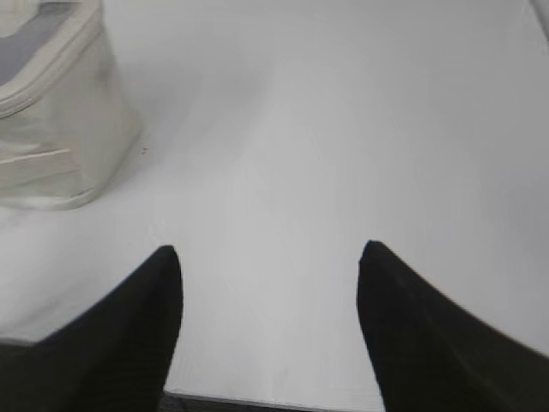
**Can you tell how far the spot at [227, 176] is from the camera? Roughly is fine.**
16 inches

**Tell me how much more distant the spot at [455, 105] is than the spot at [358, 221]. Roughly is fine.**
3 inches

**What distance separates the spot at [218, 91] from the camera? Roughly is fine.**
19 inches

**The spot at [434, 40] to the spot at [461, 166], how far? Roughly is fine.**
8 inches

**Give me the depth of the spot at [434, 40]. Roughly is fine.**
21 inches

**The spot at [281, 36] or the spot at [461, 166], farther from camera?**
the spot at [281, 36]

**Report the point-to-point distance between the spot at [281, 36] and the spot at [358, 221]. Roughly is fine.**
11 inches

